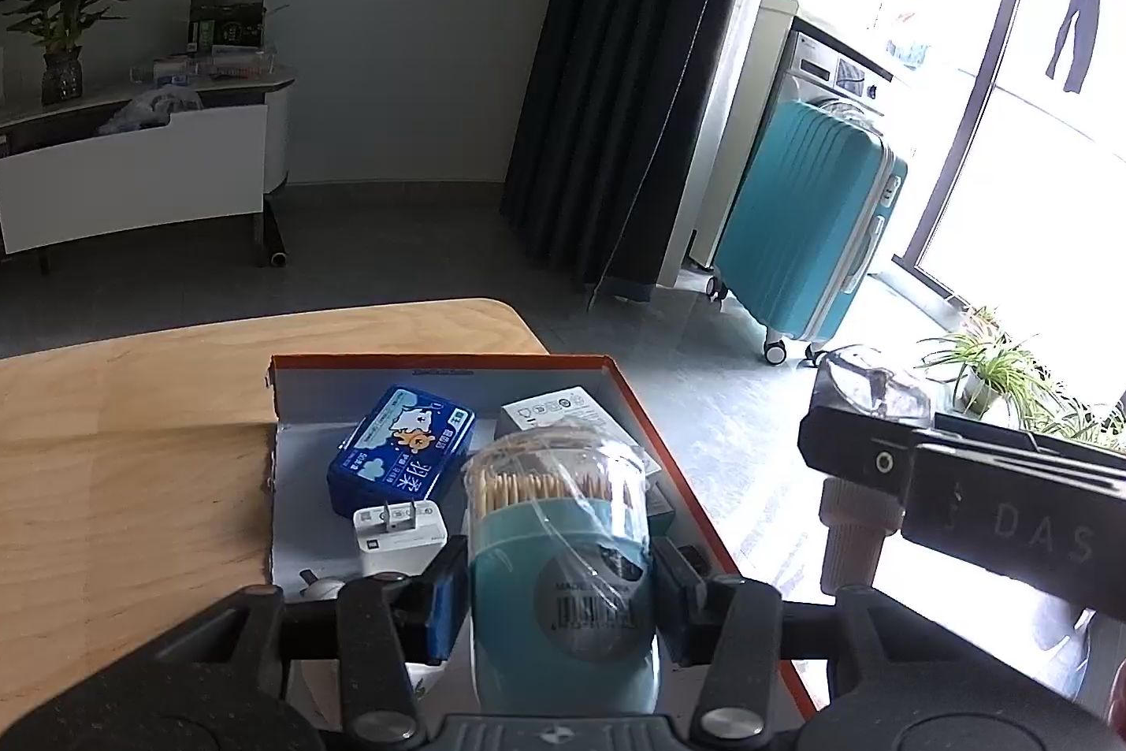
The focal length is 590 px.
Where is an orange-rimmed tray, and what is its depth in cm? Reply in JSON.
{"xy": [647, 423], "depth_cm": 35.9}
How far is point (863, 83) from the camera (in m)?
1.447
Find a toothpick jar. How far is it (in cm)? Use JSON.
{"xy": [560, 573], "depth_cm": 11.6}
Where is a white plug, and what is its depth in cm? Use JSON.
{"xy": [400, 537], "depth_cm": 24.5}
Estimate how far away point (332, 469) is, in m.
0.289
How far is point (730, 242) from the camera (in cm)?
150.3
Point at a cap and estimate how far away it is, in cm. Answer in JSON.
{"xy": [856, 533], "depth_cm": 15.2}
